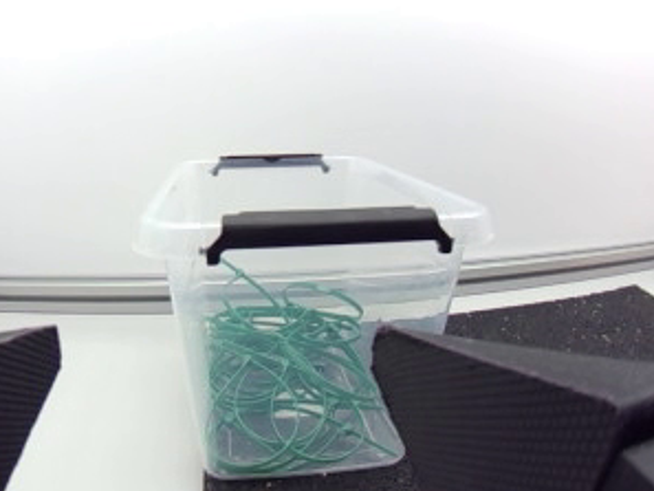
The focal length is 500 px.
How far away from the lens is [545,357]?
0.228 ft

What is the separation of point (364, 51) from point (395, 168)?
0.154 m

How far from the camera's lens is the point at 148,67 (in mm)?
546

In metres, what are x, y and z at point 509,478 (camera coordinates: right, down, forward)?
(0.028, 0.034, 0.064)

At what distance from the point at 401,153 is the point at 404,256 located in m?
0.412

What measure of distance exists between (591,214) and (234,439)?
2.284 feet

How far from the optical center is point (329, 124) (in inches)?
24.21

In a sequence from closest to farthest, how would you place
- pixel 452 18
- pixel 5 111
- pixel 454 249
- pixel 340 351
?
pixel 454 249 < pixel 340 351 < pixel 5 111 < pixel 452 18

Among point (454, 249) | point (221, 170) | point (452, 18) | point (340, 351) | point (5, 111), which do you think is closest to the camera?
point (454, 249)

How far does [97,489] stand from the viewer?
28.2cm

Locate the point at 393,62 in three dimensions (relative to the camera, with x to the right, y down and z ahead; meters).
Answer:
(0.092, -0.231, 0.612)

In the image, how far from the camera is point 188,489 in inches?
11.71

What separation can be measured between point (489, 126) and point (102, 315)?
0.570 m

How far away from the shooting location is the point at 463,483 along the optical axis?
75mm

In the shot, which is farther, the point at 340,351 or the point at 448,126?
the point at 448,126

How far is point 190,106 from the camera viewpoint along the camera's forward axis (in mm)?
571

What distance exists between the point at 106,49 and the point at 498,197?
56.6 centimetres

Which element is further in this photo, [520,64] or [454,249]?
[520,64]

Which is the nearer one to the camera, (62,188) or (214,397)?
(214,397)

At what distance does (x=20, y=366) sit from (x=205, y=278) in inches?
6.41

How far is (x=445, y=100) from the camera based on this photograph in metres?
0.641

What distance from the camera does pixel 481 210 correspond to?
0.263 metres

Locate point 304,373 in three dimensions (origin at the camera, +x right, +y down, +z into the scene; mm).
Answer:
(-10, 71, 271)
